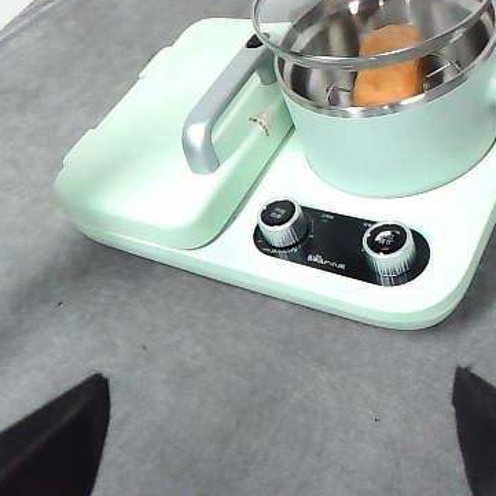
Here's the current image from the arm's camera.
Up or down in image to aim the fingers at the lid at x=298, y=25: Up
the lid at x=298, y=25 z distance from camera: 0.45 m
lateral correction for the lid at x=298, y=25: Right
